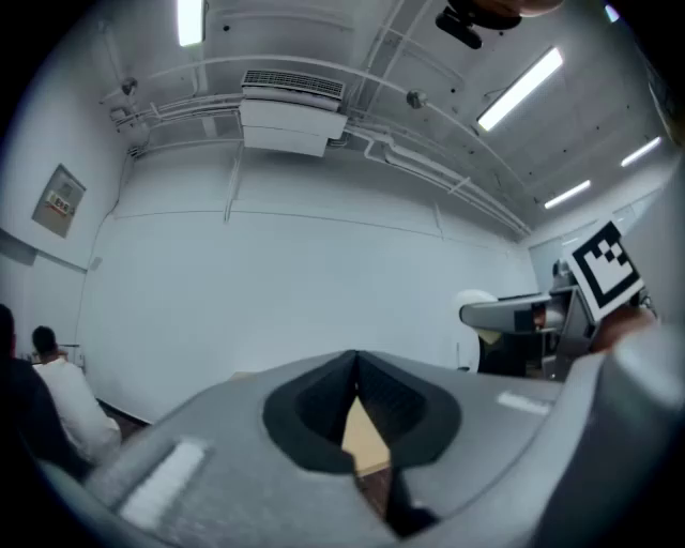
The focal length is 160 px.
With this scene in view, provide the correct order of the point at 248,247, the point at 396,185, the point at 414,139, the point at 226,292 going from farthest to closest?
the point at 396,185 → the point at 414,139 → the point at 248,247 → the point at 226,292

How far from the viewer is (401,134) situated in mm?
1399

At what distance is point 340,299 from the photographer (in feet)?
4.466

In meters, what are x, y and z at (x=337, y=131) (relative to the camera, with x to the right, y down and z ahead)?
(-0.071, -1.305, 1.199)

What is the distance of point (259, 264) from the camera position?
1233 mm

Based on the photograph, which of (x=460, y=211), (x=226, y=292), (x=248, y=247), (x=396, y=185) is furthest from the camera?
(x=460, y=211)

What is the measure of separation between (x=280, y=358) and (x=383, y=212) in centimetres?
176.5

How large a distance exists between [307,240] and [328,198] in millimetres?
543

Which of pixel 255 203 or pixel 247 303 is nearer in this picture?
pixel 247 303

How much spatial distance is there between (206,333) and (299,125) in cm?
190.5

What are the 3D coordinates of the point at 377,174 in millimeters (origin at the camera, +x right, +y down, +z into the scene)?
(419, -1295, 1917)

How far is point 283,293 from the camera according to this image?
123.4 cm

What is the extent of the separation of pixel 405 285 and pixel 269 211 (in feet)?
4.952

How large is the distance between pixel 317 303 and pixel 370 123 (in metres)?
1.798

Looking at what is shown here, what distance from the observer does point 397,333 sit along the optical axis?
1431 mm

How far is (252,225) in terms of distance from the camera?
50.87 inches

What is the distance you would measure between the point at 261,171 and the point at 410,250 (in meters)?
1.855

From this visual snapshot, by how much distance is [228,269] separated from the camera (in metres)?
1.147

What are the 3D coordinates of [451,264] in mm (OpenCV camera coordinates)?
(1379, -108, 1890)

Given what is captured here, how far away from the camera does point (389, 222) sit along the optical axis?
1743 millimetres

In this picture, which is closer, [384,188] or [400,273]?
[400,273]

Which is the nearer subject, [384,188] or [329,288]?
[329,288]

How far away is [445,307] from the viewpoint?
1.685 meters
